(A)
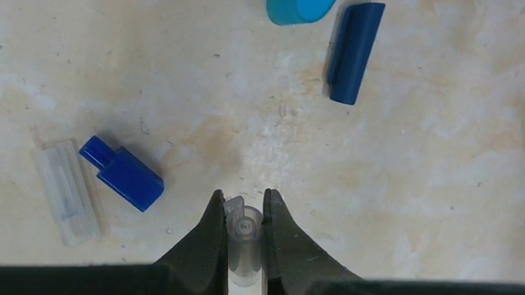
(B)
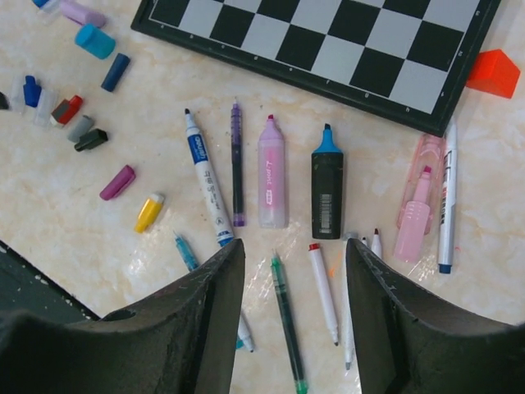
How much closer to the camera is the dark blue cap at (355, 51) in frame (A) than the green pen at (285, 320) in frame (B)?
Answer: 14 cm
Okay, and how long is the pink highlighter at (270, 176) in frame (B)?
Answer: About 10 cm
